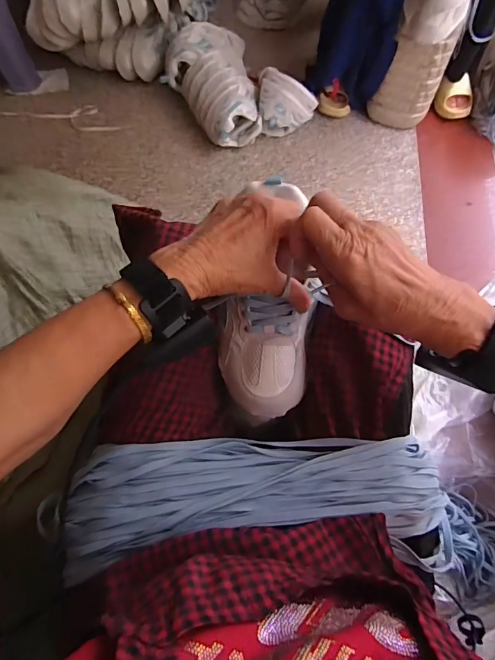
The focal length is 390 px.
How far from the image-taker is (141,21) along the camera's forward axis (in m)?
1.124

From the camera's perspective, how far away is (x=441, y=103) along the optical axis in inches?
45.15

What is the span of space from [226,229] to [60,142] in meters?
1.113

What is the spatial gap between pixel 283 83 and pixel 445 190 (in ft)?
1.693

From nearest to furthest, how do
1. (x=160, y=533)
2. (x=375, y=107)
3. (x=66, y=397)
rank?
(x=66, y=397)
(x=160, y=533)
(x=375, y=107)

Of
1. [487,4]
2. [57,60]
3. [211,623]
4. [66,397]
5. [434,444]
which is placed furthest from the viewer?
[57,60]

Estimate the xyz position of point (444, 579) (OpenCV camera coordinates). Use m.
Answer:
(0.337, 0.427, 0.636)

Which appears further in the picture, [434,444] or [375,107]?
[375,107]

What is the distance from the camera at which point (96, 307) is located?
0.920ft

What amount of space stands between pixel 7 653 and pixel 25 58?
1.472m

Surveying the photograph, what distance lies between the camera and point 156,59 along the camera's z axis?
4.035ft

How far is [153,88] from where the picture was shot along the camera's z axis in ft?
4.173

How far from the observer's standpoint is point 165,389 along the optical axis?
39.5 centimetres

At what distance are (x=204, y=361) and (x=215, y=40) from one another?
3.803ft

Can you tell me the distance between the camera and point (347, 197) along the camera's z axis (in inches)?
40.76

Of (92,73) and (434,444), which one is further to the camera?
(92,73)

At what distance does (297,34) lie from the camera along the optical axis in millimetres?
1373

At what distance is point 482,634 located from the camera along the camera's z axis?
0.524 m

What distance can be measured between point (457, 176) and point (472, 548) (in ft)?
3.010

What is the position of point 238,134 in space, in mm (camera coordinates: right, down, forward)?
(-22, -548, 1126)

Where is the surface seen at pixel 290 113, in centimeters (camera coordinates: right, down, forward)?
(11.9, -58.8, 108.5)

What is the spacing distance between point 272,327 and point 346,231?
13.6 centimetres

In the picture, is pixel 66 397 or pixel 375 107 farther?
pixel 375 107
